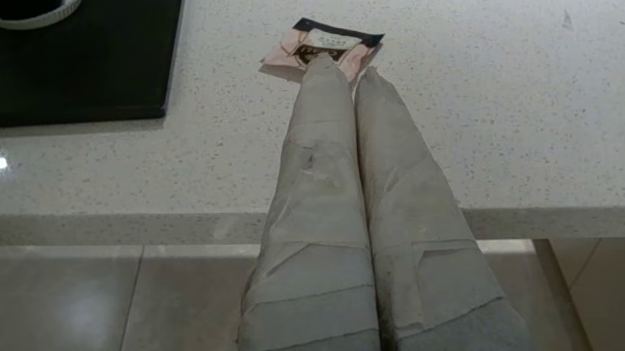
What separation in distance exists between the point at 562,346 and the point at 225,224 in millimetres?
1019

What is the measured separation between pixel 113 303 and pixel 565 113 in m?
1.112

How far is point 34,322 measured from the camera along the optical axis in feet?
4.062

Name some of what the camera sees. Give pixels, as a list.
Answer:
- sachet [323,44]

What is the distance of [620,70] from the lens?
482 millimetres

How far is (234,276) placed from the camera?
1.309m

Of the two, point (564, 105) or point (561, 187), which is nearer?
point (561, 187)

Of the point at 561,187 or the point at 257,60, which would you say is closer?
the point at 561,187

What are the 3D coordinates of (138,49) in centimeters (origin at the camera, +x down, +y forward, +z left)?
(-11.7, 49.1, 16.1)

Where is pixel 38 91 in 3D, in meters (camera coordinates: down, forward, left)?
(-0.071, 0.451, 0.233)

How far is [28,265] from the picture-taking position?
4.333 ft

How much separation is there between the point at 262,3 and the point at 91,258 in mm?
997

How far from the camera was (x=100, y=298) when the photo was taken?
50.22 inches

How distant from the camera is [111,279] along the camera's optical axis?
4.282ft

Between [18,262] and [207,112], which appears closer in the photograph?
[207,112]

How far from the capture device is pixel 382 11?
1.772 ft

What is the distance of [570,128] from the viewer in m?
0.434

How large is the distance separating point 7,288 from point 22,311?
0.077 meters
